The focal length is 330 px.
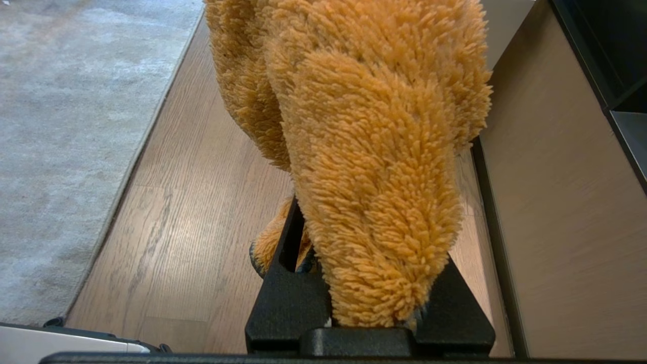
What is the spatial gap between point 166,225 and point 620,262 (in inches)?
33.22

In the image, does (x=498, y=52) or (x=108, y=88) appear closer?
(x=498, y=52)

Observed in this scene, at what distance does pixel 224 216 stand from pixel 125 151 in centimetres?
32.7

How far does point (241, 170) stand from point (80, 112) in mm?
489

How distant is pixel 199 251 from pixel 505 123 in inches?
30.37

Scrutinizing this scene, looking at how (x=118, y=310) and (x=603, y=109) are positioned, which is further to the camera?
(x=118, y=310)

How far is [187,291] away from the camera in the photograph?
68.1cm

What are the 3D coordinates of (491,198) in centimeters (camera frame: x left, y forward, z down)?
(-42.4, 80.4, 4.6)

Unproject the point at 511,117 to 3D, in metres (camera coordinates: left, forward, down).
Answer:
(-0.441, 0.746, -0.145)

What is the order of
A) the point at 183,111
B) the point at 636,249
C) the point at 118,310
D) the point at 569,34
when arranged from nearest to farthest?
the point at 636,249 < the point at 569,34 < the point at 118,310 < the point at 183,111

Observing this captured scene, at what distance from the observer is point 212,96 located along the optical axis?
3.172 feet

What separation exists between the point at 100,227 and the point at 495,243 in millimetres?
922

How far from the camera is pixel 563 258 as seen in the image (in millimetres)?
561

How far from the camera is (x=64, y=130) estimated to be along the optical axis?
2.822 feet

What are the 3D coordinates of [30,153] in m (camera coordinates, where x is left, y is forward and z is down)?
(0.738, 0.817, -0.067)

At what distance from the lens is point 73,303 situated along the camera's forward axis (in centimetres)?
65.1

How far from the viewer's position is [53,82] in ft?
3.093

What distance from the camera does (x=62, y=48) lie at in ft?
3.345

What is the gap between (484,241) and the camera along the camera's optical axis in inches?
31.20

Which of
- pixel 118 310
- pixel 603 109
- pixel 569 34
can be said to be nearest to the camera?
pixel 603 109

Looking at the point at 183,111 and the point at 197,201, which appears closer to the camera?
the point at 197,201

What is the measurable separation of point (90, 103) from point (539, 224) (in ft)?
3.802

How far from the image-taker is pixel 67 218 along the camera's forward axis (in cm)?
73.4
